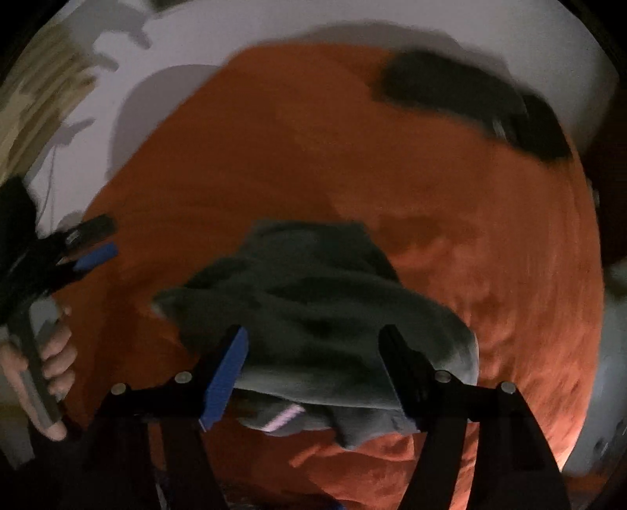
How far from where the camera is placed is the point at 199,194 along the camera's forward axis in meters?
0.477

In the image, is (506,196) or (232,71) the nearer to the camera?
(506,196)

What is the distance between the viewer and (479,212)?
0.353 meters

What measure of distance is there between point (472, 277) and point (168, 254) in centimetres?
55.7

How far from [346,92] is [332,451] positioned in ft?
2.568

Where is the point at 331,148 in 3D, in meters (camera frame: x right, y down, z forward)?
(0.038, -0.241, 0.460)

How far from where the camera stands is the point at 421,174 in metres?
0.402

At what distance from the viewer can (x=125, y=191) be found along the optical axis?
56.4 centimetres

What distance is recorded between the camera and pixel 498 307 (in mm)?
290

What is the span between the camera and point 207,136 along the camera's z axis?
1.863ft

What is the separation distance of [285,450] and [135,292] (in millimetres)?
421

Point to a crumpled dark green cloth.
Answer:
(314, 306)

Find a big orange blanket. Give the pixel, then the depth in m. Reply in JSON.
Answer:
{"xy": [274, 165], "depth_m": 0.469}

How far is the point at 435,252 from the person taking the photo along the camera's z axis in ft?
1.129

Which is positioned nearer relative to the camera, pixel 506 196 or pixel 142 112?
pixel 506 196

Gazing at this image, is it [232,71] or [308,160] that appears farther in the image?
[232,71]

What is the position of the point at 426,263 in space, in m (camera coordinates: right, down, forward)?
(0.173, -0.001, 0.340)

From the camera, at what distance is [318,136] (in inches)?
18.96

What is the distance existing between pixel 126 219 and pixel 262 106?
494mm
